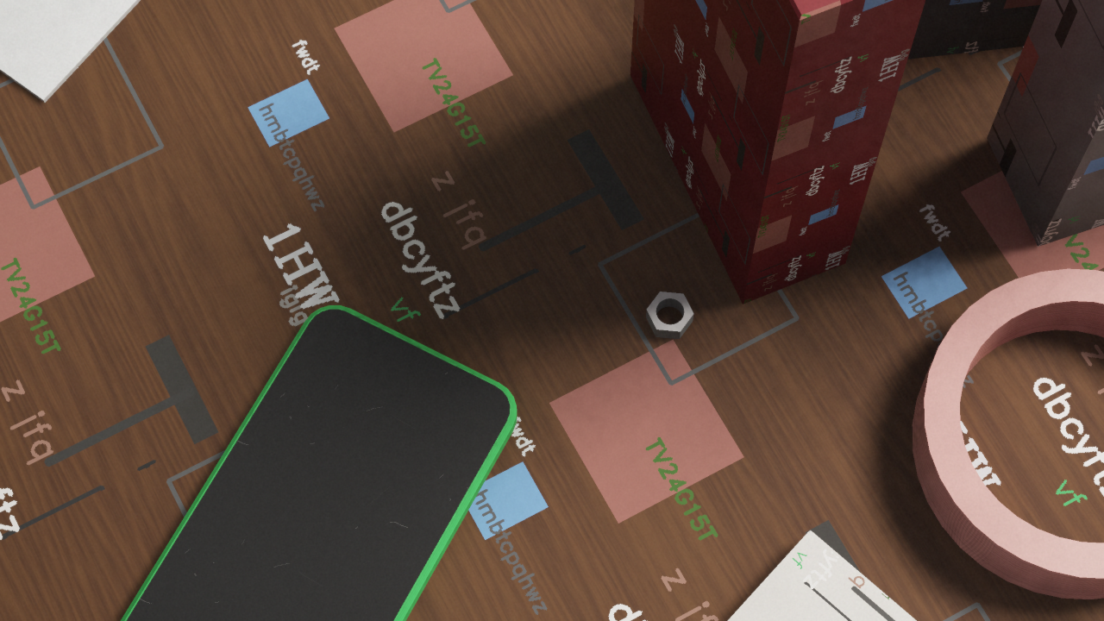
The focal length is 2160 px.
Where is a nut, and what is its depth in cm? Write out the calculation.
Pixel: (669, 302)
Endpoints: (646, 313), (692, 317)
Size in pixels = √((692 − 646)² + (317 − 313)²) = 46 px
Actual size ≈ 1.4 cm
Depth = focal length × actual size / size in pixels = 2160 × 1.4 / 46 = 65.7 cm
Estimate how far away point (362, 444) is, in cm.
65.5
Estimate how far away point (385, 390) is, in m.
0.662
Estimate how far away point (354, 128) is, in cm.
70.5
